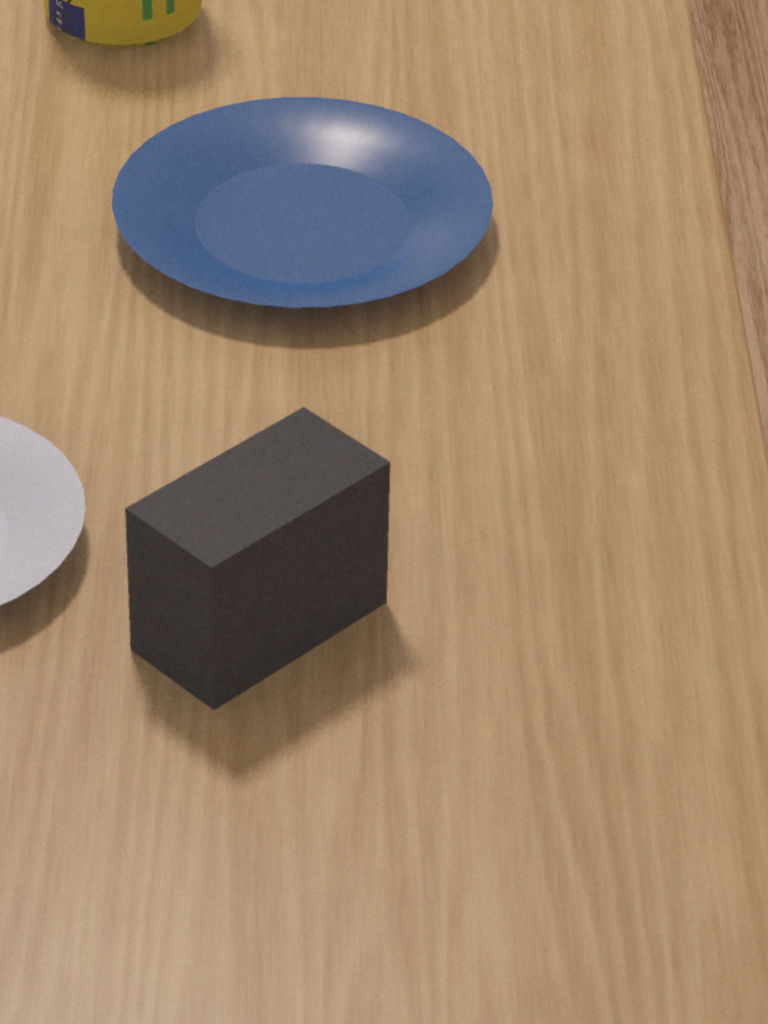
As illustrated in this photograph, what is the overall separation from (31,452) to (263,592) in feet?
0.56

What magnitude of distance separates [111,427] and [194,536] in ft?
0.63

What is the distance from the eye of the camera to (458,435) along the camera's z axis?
1.51m

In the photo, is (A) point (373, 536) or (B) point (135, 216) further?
(B) point (135, 216)

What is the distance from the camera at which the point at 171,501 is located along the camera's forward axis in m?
1.34

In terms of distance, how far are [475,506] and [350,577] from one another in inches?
4.02

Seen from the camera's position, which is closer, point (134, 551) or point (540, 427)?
point (134, 551)

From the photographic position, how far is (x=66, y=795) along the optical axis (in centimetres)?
131.8

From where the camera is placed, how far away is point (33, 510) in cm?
144.2

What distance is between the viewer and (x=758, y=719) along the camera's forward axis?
4.465 ft

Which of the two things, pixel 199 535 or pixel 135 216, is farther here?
pixel 135 216

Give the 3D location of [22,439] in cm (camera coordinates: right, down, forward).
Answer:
(-16.0, -3.2, 147.1)

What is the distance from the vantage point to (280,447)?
1.37 metres

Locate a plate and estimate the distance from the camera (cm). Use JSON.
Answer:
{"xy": [302, 202], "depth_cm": 164.5}

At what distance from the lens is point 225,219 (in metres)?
1.63

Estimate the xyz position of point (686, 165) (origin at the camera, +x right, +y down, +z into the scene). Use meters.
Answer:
(0.153, -0.176, 1.686)

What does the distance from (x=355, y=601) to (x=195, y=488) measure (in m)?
0.09

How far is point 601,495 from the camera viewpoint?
147.4 cm
